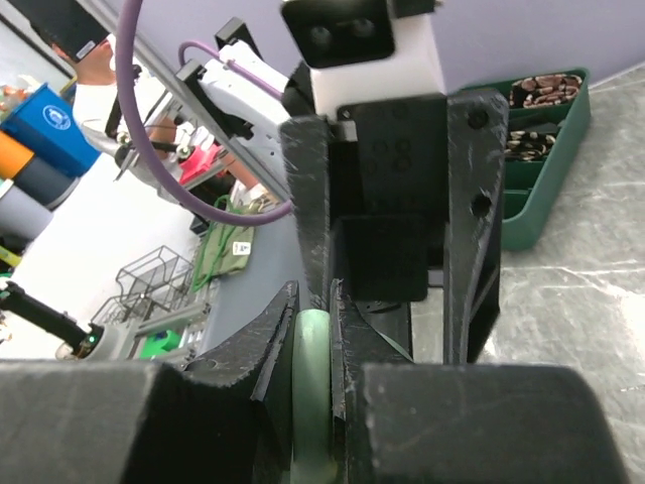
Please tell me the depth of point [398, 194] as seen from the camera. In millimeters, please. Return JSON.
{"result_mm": 180}
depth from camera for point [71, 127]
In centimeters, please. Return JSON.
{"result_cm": 231.3}
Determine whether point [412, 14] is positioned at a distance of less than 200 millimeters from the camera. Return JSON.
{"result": true}
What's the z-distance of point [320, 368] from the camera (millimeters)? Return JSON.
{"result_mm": 110}
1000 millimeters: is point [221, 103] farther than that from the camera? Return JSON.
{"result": false}
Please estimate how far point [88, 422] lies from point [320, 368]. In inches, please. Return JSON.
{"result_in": 3.3}
